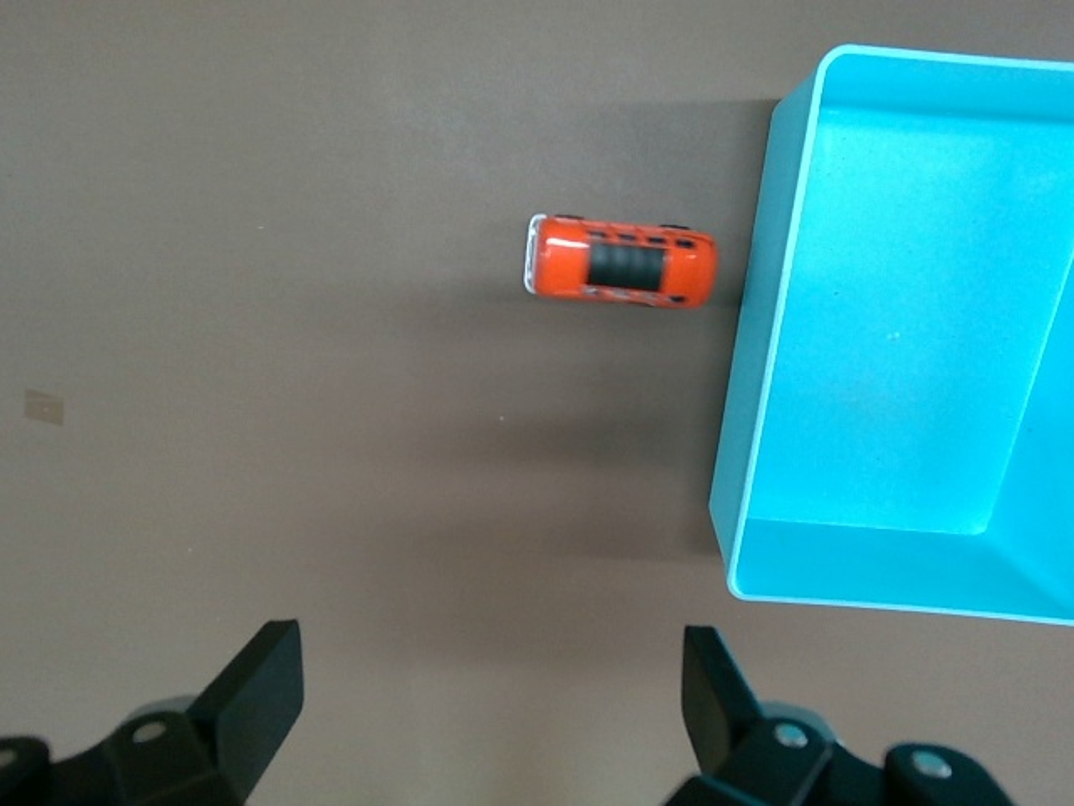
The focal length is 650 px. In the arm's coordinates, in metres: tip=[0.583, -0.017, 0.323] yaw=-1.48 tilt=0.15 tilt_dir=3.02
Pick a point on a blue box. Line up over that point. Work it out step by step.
Blue box: pixel (896, 457)
Where the gripper would land: (535, 372)
Gap right in the picture ~ 0.273 m
Gap up in the picture ~ -0.067 m
Picture right, in the arm's axes = (cos(yaw), sin(yaw)) = (cos(-1.48), sin(-1.48)) = (0.091, -0.996)
Picture up, in the arm's axes = (-sin(yaw), cos(yaw)) = (0.996, 0.091)
Move = gap right * picture right + gap up * picture up = 0.273 * (0.091, -0.996) + (-0.067) * (0.996, 0.091) = (-0.042, -0.278) m
Target = tip + move = (0.583, -0.017) + (-0.042, -0.278) = (0.541, -0.295) m
Length of the move = sqrt((-0.042)**2 + (-0.278)**2) = 0.281 m
Lined up to begin with (within 0.02 m)? 0.281 >= 0.02, so no
